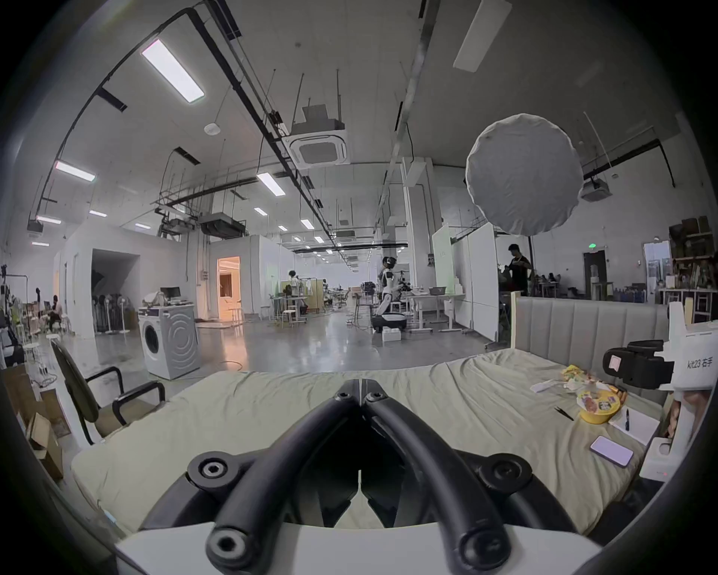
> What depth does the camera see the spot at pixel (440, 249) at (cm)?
Seen from the camera, the spot at pixel (440, 249) lies at a depth of 444.1 cm.
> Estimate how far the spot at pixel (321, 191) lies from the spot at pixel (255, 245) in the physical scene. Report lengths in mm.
The Euclidean distance from the spot at pixel (255, 245) to the spot at pixel (321, 191) measures 3241 mm.
